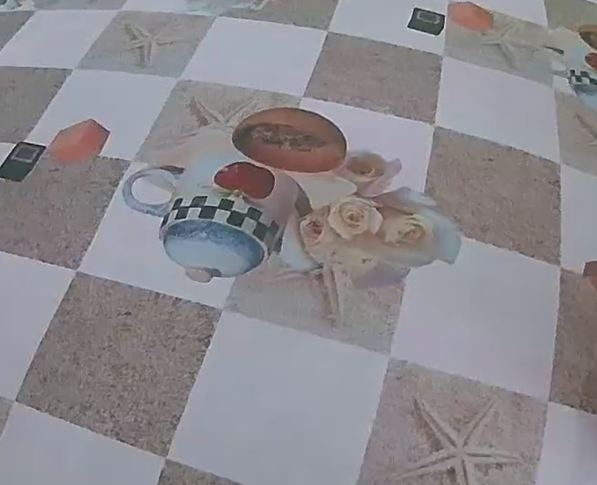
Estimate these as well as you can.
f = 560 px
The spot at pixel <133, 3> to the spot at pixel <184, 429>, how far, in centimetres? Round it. roughly 28 centimetres
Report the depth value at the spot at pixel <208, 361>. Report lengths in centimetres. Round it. roughly 20 centimetres
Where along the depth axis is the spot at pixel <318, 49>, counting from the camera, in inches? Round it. roughly 12 inches
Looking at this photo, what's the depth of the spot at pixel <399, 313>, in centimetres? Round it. roughly 21 centimetres
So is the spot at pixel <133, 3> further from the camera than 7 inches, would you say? yes
